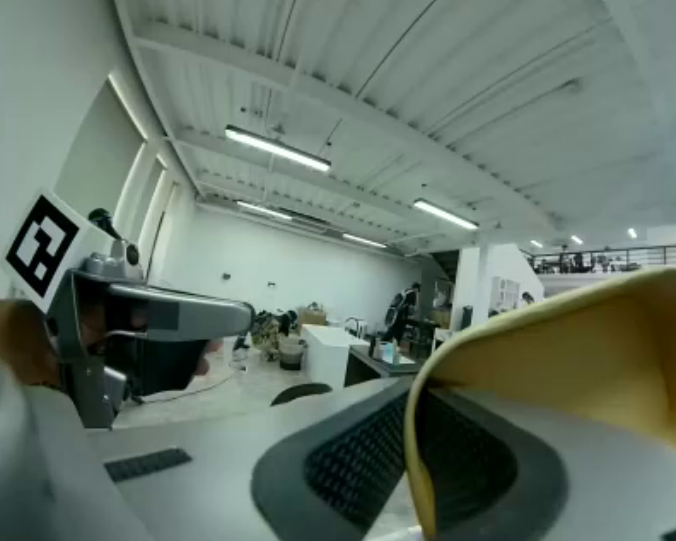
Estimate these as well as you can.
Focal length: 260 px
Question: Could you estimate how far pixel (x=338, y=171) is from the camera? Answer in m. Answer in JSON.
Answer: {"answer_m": 3.58}

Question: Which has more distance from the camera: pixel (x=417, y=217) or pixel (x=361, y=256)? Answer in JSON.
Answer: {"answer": "pixel (x=361, y=256)"}

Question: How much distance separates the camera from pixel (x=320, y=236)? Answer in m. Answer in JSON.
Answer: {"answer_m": 6.24}

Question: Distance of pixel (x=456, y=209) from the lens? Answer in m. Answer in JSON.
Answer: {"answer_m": 3.77}

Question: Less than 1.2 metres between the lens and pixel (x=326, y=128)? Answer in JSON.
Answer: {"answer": false}

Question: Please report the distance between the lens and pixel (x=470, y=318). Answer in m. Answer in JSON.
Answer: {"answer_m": 4.74}

